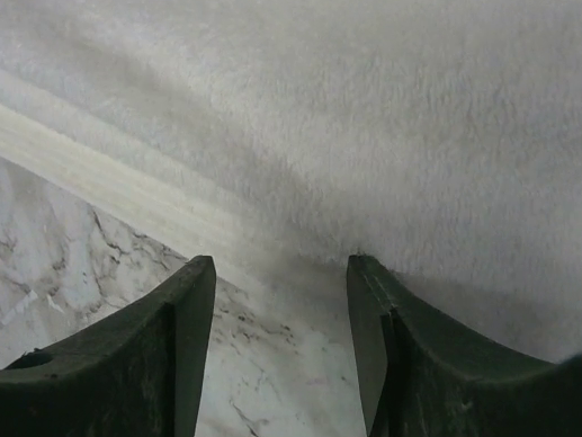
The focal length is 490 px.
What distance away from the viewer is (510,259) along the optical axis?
125mm

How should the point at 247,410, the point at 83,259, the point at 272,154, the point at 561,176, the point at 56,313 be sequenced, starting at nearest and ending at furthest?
1. the point at 561,176
2. the point at 272,154
3. the point at 247,410
4. the point at 83,259
5. the point at 56,313

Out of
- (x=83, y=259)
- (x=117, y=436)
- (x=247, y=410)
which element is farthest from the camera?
(x=83, y=259)

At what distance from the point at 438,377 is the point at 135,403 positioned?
4.8 centimetres

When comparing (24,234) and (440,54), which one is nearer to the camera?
(440,54)

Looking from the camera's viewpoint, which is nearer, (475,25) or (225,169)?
(475,25)

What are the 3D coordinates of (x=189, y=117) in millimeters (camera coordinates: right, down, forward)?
(-37, -37, 180)

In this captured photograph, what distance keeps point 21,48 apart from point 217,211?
0.127 m

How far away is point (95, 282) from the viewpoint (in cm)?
25.1

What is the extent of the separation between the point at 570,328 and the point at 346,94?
0.087 meters

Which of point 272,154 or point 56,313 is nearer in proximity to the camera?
point 272,154

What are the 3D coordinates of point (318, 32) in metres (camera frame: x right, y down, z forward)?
(0.008, -0.056, 0.146)

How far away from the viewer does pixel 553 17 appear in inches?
4.32

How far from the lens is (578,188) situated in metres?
0.113

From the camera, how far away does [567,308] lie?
0.119m

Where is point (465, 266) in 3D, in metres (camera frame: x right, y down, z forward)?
(0.048, 0.013, 0.133)

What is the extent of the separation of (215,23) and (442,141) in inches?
3.52

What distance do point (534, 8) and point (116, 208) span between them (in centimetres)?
18.0

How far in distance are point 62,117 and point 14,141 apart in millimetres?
44

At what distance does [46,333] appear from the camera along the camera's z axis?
0.967ft

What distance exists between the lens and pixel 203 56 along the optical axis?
6.77 inches

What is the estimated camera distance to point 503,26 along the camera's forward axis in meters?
0.116

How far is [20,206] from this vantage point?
0.930ft
